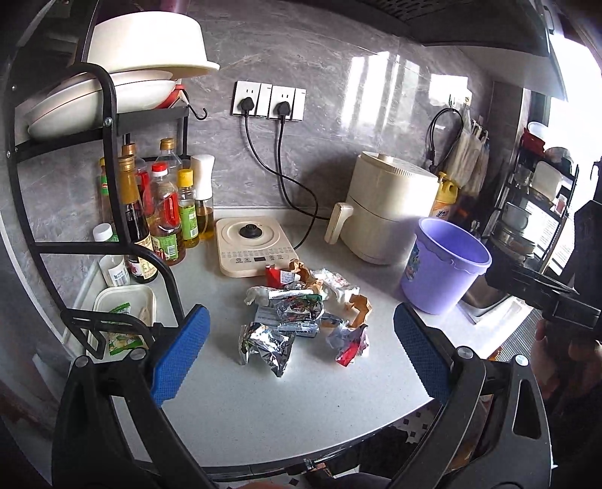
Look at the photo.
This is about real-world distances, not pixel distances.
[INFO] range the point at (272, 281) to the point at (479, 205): 90.5 centimetres
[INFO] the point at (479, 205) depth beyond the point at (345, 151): 13.7 centimetres
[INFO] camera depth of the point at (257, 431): 21.5 centimetres
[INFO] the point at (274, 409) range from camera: 24.7 centimetres
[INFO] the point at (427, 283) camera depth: 40.9 centimetres
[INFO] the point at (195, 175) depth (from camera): 46.6 centimetres
